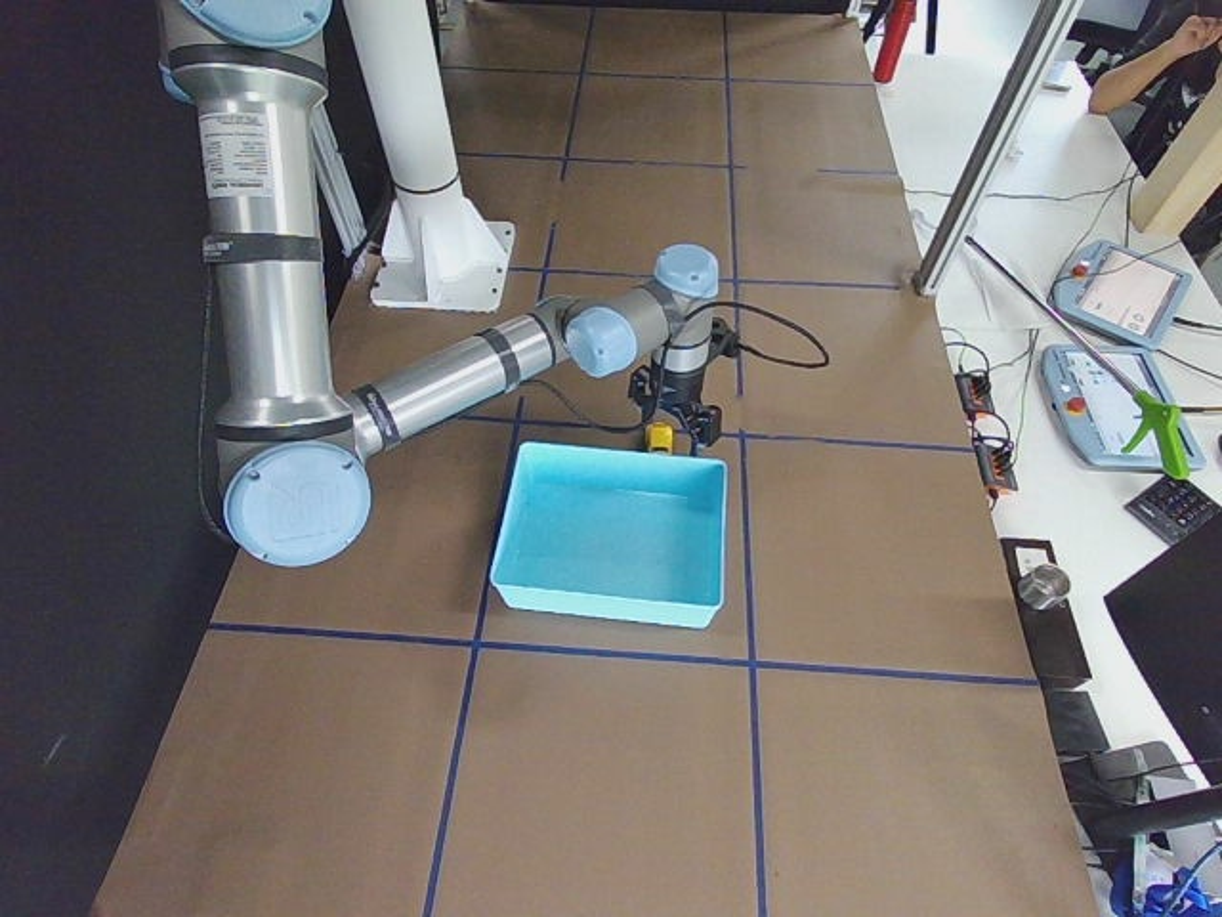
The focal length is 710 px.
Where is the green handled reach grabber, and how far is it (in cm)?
(1165, 417), 123.3 cm
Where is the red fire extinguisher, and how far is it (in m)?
(898, 27), 2.005 m
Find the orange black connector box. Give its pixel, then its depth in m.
(974, 388), 1.383 m
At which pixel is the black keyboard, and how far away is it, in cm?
(1173, 507), 126.2 cm
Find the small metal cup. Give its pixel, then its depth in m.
(1045, 585), 1.089 m
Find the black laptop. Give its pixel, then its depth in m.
(1169, 612), 0.896 m
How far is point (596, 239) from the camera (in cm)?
154.0
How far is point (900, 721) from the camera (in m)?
0.961
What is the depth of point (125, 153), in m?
0.896
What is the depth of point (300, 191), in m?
0.587
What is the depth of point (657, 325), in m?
0.806
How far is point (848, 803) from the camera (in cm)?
90.5
